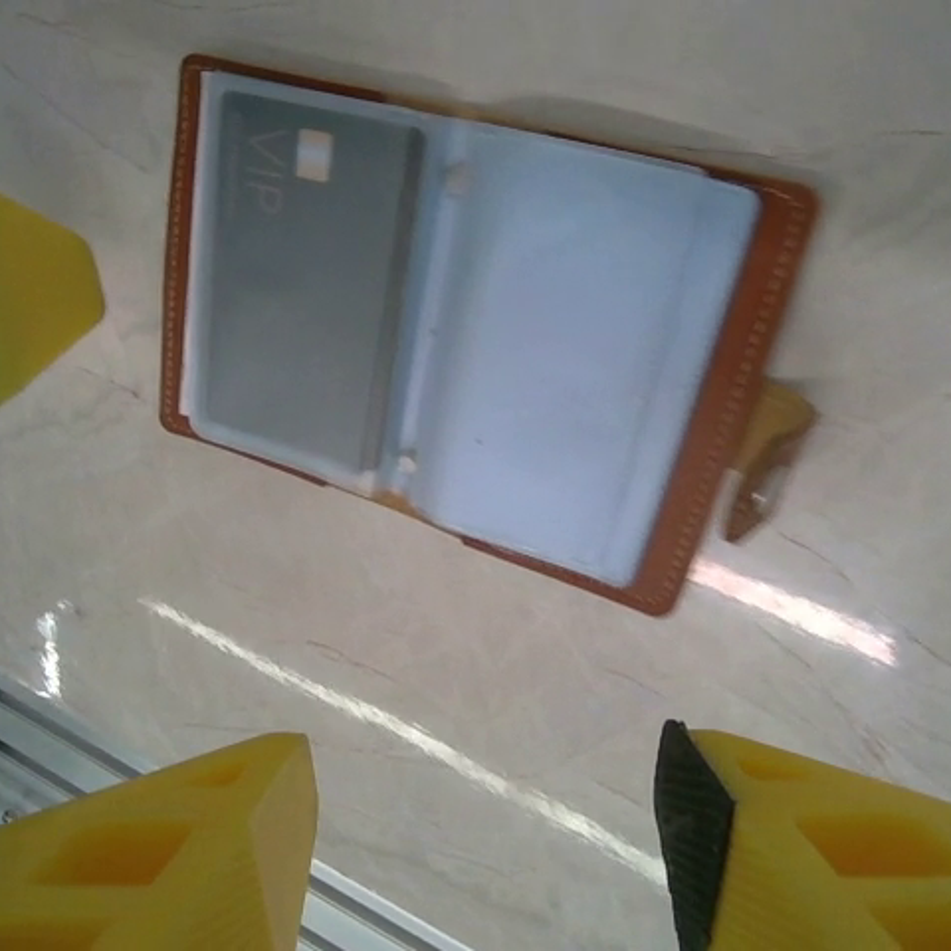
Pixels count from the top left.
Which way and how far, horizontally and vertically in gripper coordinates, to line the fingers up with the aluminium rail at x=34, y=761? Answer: left: 8 inches, then down: 7 inches
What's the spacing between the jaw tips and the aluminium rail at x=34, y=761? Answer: 13 inches
